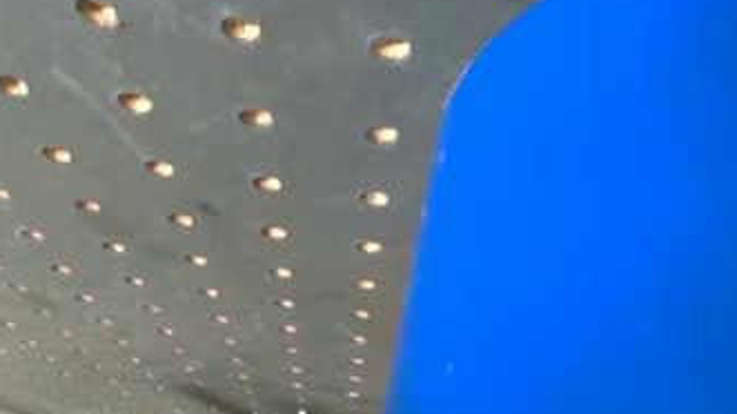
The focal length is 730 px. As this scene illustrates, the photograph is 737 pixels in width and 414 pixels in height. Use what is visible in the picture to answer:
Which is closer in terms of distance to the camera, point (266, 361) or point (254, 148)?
point (254, 148)

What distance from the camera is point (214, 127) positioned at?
11.9 centimetres

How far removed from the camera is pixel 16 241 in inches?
6.91

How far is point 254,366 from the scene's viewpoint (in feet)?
0.768

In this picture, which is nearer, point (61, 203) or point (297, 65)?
point (297, 65)

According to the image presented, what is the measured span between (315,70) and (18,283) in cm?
14.1

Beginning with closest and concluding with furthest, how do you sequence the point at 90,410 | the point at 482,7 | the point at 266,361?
the point at 482,7
the point at 266,361
the point at 90,410

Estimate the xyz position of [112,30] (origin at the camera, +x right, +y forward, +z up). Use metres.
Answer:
(-0.036, 0.104, 0.025)

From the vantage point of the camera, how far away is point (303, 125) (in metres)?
0.115

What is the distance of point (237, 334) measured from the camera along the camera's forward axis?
0.208 metres

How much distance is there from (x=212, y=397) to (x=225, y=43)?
216 millimetres

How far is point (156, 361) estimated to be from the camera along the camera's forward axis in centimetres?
25.3

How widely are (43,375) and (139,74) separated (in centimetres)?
24.5

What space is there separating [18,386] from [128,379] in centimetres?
9.1

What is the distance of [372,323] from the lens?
18.1 centimetres

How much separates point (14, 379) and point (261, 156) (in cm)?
26.3

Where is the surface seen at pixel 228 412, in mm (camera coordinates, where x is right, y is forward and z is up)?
(-61, 311, -90)

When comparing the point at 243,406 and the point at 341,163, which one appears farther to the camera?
the point at 243,406

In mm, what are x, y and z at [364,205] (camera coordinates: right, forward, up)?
(-1, 133, 0)

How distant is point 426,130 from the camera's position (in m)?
0.111

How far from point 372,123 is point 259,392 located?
0.177 meters

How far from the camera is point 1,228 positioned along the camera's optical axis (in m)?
0.171

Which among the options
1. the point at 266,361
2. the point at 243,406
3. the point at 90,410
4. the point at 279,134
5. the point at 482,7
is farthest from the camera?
the point at 90,410
